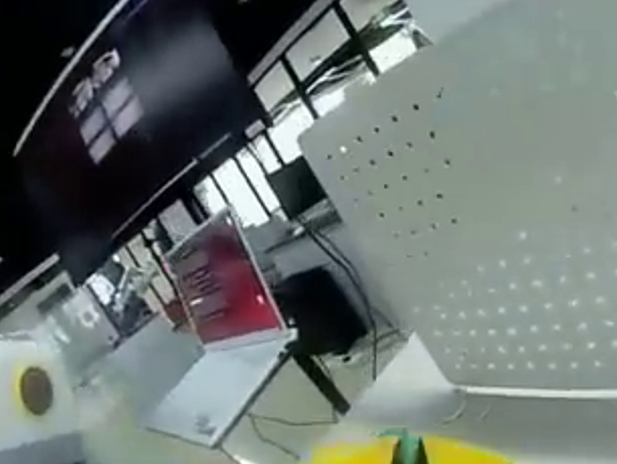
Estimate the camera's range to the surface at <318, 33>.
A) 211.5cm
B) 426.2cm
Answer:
B) 426.2cm
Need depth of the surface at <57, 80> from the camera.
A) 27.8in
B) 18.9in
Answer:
A) 27.8in
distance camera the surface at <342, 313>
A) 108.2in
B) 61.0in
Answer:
A) 108.2in
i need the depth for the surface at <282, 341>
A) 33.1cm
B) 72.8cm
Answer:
B) 72.8cm
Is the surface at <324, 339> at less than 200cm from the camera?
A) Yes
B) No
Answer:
B) No
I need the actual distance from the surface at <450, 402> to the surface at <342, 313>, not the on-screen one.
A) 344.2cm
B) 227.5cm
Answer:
B) 227.5cm
